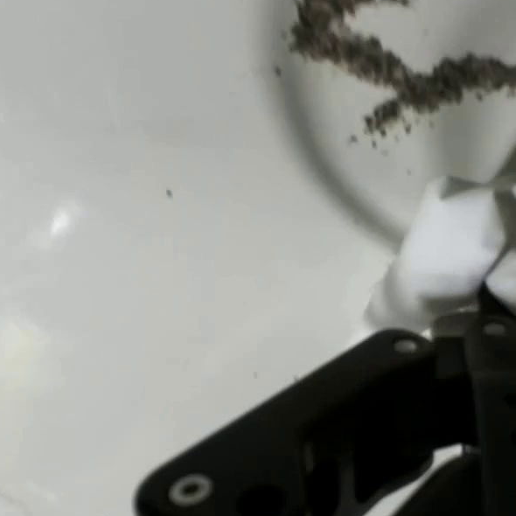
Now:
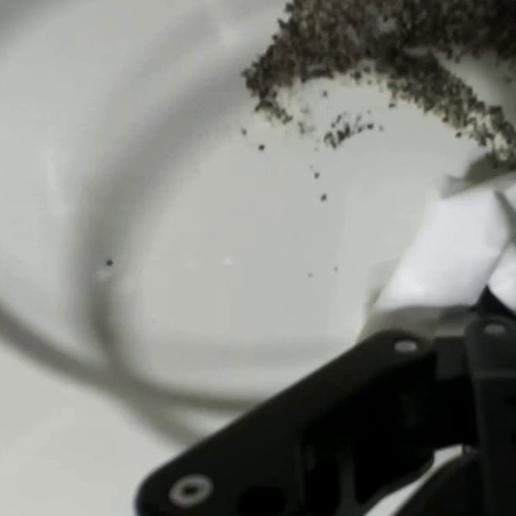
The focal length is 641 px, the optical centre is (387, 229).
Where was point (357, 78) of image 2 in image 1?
[384, 12]
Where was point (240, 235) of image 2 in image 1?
[279, 171]
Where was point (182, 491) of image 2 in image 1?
on the gripper
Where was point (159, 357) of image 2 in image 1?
[214, 278]
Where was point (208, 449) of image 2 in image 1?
on the gripper
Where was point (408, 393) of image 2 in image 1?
on the gripper
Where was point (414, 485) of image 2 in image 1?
on the gripper
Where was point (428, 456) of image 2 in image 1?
on the gripper
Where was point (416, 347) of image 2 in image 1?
on the gripper
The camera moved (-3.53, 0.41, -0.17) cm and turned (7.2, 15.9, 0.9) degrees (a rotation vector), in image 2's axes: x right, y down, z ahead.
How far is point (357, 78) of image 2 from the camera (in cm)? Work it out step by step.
Match in image 1: (384, 12)
Lens distortion: small
Without the rotation = (384, 12) rotated by (-7.2, -15.9, -0.9) degrees = (201, 94)
Shift in x = 201 − 357 = -156 px
Pixels from centre = 201 − 387 = -186 px
Depth = (focal length × move right − pixels from centre × move ahead) / shift = (641 × (-3.53) − (-186) × (-0.17)) / (-156) = (-2262.73 − 31.62) / (-156) = -2294.35 / (-156) = 14.7 cm
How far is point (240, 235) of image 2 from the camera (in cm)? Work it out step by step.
Match in image 1: (279, 171)
Lens distortion: small
Without the rotation = (279, 171) rotated by (-7.2, -15.9, -0.9) degrees = (82, 254)
Shift in x = 82 − 240 = -158 px
Pixels from centre = 82 − 387 = -305 px
Depth = (focal length × move right − pixels from centre × move ahead) / shift = (641 × (-3.53) − (-305) × (-0.17)) / (-158) = (-2262.73 − 51.85) / (-158) = -2314.58 / (-158) = 14.6 cm
